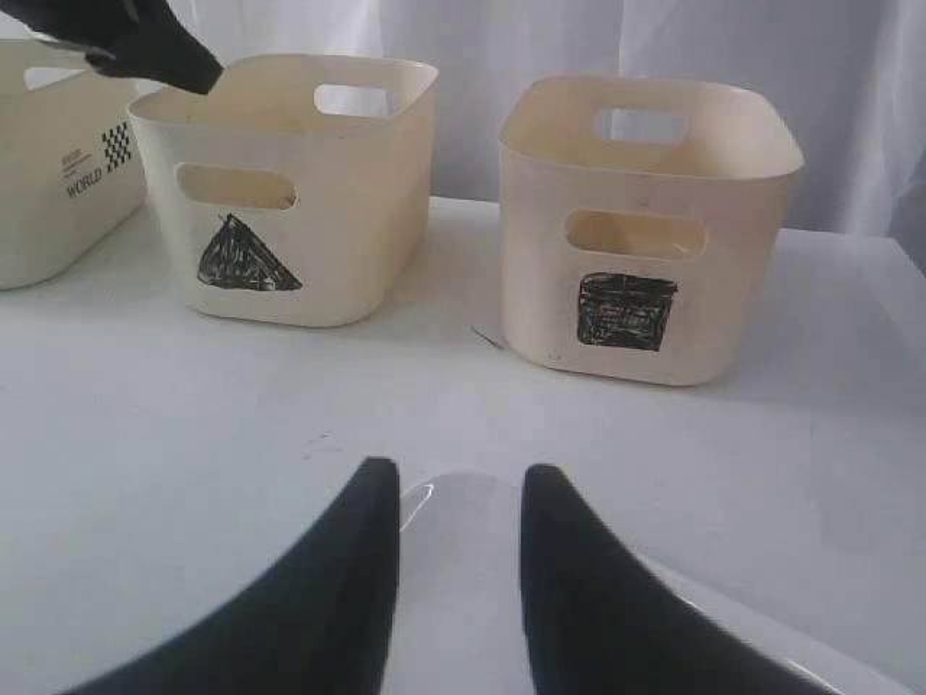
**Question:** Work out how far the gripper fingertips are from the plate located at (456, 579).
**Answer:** approximately 23.0 centimeters

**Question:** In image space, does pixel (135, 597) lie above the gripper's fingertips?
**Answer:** no

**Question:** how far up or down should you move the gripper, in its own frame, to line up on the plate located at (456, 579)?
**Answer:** down 15.8 centimeters

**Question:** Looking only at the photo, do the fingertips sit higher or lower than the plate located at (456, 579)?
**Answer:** higher

